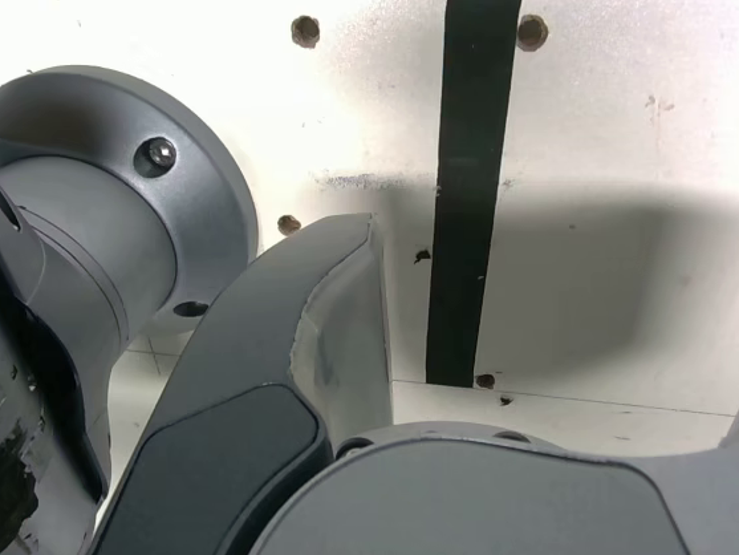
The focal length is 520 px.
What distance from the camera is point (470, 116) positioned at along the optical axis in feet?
0.515

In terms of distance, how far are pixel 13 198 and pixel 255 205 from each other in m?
0.073

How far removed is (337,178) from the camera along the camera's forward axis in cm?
17.6

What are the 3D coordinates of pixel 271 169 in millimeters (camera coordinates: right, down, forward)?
(-34, -37, 178)

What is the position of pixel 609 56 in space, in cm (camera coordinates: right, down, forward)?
(6.7, -6.2, 14.2)

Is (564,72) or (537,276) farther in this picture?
(537,276)

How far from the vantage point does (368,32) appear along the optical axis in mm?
148

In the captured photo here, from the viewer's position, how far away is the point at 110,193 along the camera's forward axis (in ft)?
0.510

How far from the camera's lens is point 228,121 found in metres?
0.170

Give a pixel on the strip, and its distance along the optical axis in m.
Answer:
(472, 186), 0.170 m

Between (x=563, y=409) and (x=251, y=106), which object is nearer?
(x=251, y=106)

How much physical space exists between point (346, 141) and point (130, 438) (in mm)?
214

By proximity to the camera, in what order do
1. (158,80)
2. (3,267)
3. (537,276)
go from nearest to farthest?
(3,267) < (158,80) < (537,276)

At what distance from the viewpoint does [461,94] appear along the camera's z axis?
0.505 ft

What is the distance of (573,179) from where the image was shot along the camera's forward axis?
6.43 inches

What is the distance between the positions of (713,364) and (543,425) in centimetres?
7.2

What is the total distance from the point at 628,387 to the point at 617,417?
19 millimetres

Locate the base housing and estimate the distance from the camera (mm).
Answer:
(98, 226), 147 mm

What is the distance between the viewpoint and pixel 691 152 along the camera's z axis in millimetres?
153
